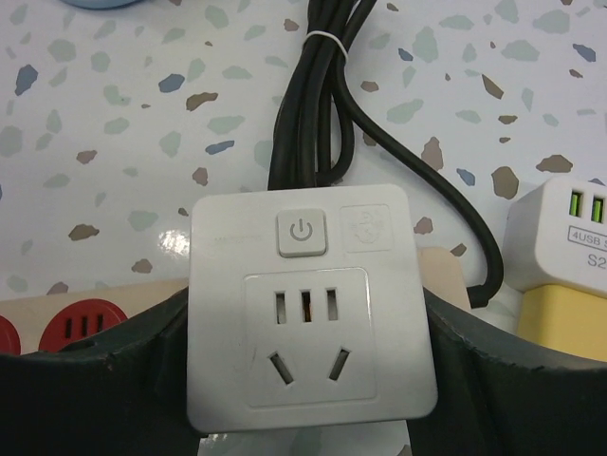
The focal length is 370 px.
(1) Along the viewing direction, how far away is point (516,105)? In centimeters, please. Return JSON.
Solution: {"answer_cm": 19.0}
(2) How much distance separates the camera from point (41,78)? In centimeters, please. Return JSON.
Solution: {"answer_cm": 19.1}
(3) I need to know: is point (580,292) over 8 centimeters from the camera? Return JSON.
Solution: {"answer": true}
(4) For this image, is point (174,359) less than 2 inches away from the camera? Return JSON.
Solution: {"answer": false}
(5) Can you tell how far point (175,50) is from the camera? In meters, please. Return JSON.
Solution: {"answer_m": 0.196}
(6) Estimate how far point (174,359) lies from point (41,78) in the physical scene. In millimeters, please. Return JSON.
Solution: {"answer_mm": 185}
